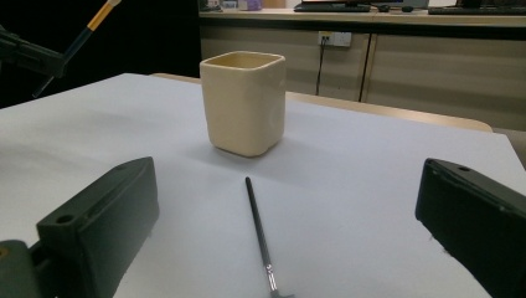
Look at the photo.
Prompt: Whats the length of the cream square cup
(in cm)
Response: 13.8

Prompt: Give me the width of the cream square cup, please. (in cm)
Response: 9.6

